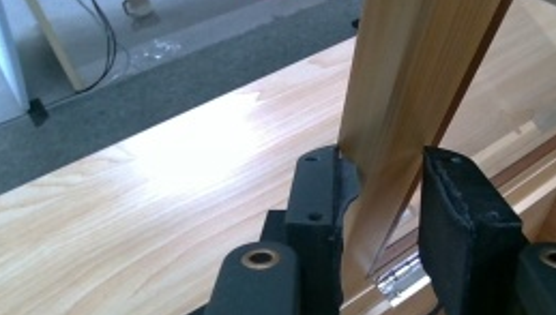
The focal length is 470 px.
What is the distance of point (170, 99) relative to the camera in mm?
1519

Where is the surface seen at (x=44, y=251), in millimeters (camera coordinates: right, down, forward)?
(-155, 64, 336)

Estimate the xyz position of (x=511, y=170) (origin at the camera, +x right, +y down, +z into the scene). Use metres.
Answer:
(0.123, 0.007, 0.231)

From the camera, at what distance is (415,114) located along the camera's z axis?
0.290ft

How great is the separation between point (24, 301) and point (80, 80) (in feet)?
4.624

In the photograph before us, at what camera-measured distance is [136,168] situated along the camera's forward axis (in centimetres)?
38.2

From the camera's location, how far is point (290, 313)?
0.198ft

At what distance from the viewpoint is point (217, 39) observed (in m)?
1.741

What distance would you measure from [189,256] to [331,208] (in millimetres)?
254

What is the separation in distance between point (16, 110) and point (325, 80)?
1.412m

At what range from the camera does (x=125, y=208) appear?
0.354m

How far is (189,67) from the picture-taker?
1.634 m

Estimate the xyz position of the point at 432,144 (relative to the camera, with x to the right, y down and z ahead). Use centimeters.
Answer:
(3.5, -0.3, 10.3)

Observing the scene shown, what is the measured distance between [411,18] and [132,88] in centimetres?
159.6

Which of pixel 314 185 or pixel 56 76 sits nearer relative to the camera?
pixel 314 185

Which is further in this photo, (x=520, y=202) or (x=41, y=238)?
(x=41, y=238)

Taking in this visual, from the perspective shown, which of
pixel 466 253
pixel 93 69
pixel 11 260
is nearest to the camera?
pixel 466 253

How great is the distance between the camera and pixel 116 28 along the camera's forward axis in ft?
6.097

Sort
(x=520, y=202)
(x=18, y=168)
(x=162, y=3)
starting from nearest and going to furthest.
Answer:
(x=520, y=202)
(x=18, y=168)
(x=162, y=3)

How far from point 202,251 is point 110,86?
1.398m

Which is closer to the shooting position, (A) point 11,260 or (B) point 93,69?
(A) point 11,260

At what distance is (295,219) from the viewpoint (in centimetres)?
7.7

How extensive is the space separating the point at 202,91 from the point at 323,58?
111.5cm
